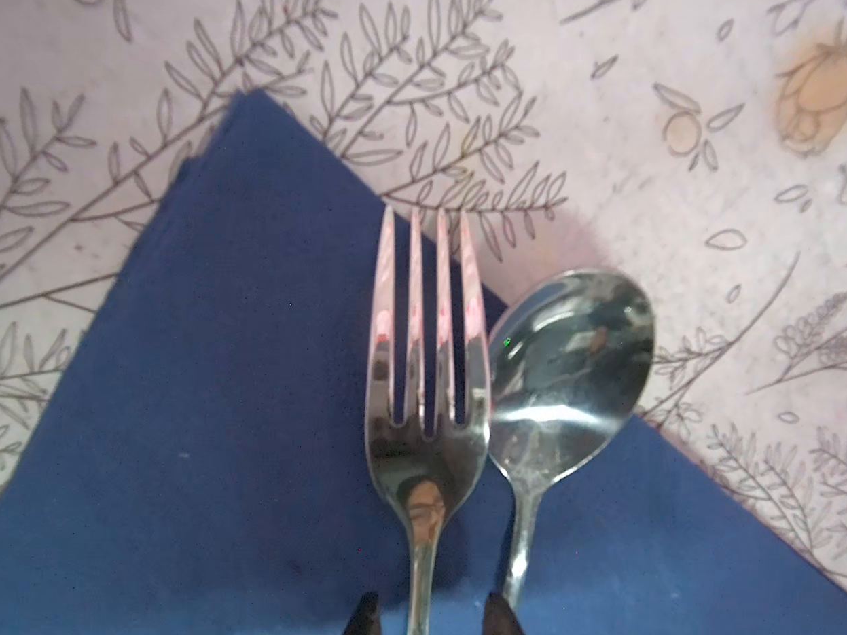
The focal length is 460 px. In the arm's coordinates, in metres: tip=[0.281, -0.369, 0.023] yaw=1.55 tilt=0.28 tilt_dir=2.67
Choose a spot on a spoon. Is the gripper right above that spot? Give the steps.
Spoon: pixel (570, 358)
Where the gripper would land: (428, 605)
Gap right in the picture ≈ 0.027 m
Gap up in the picture ≈ 0.051 m
Picture right, in the arm's axes = (cos(yaw), sin(yaw)) = (cos(1.55), sin(1.55)) = (0.021, 1.000)
Picture up, in the arm's axes = (-sin(yaw), cos(yaw)) = (-1.000, 0.021)
Move = gap right · picture right + gap up · picture up = 0.027 · (0.021, 1.000) + 0.051 · (-1.000, 0.021) = (-0.050, 0.028) m
Goal = tip + move = (0.281, -0.369) + (-0.050, 0.028) = (0.231, -0.341) m
Length of the move = √((-0.050)² + 0.028²) = 0.057 m
Lined up (within 0.02 m)? 0.057 ≥ 0.02, so no
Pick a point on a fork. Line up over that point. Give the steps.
Fork: pixel (421, 467)
Where the gripper would land: (428, 605)
Gap right in the picture ≈ -0.002 m
Gap up in the picture ≈ 0.032 m
Picture right, in the arm's axes = (cos(yaw), sin(yaw)) = (cos(1.55), sin(1.55)) = (0.021, 1.000)
Picture up, in the arm's axes = (-sin(yaw), cos(yaw)) = (-1.000, 0.021)
Move = gap right · picture right + gap up · picture up = -0.002 · (0.021, 1.000) + 0.032 · (-1.000, 0.021) = (-0.032, -0.001) m
Goal = tip + move = (0.281, -0.369) + (-0.032, -0.001) = (0.249, -0.370) m
Length of the move = √((-0.032)² + (-0.001)²) = 0.032 m
Lined up before moving (within 0.02 m)? 0.032 ≥ 0.02, so no
